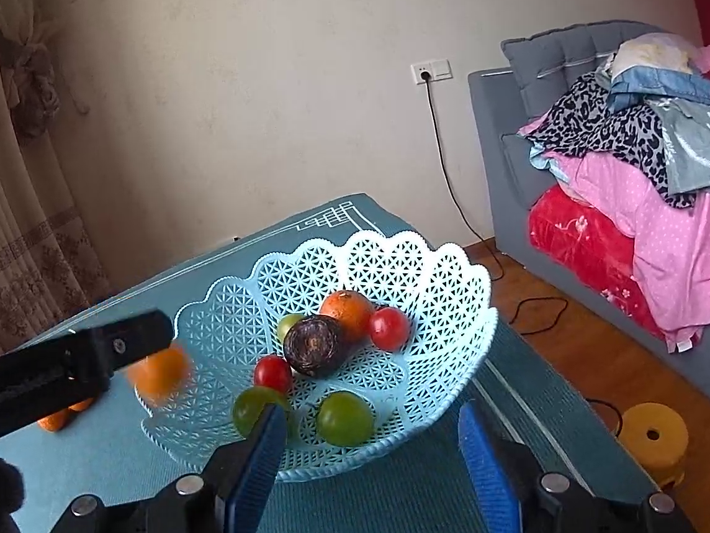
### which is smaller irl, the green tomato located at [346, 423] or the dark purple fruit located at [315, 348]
The green tomato.

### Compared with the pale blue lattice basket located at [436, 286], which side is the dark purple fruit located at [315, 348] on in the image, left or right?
Left.

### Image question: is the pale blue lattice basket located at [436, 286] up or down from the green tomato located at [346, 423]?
Up.

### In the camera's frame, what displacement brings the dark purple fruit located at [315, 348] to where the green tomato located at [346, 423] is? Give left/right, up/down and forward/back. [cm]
2.3 centimeters to the right / 3.4 centimeters down / 5.0 centimeters back.

